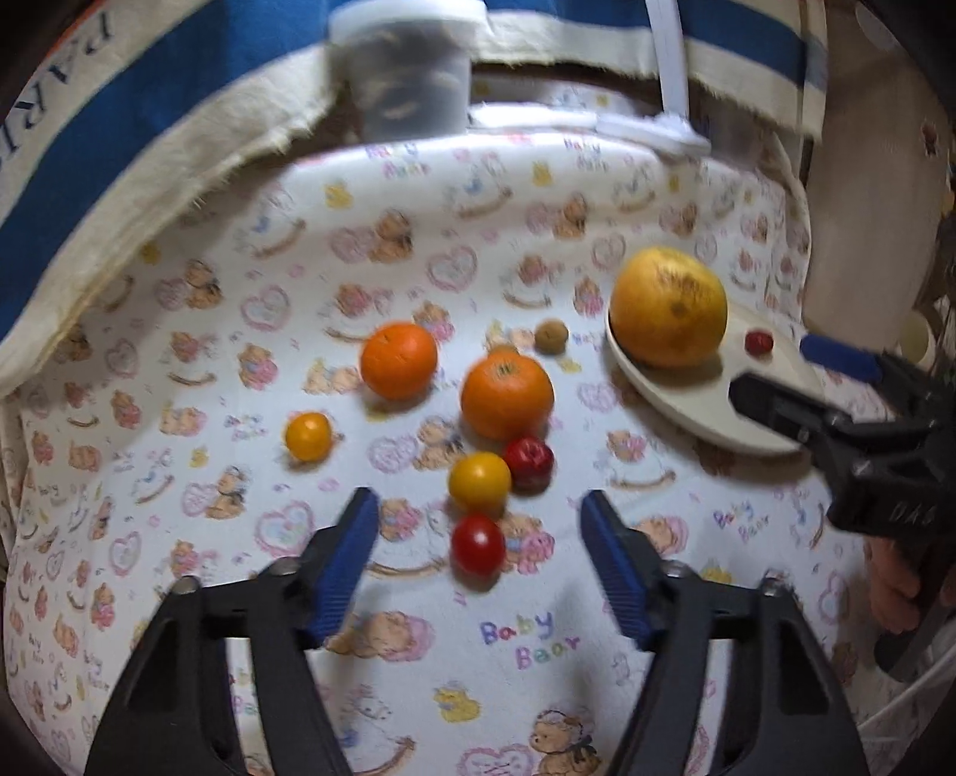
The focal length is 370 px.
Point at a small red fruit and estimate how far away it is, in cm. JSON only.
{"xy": [476, 537], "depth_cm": 14.3}
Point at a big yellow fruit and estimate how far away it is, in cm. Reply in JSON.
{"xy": [668, 302], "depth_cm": 19.5}
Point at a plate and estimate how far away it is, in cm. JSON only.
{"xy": [692, 397], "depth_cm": 21.8}
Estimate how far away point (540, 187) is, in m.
0.217
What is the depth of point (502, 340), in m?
0.269
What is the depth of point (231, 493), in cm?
17.6
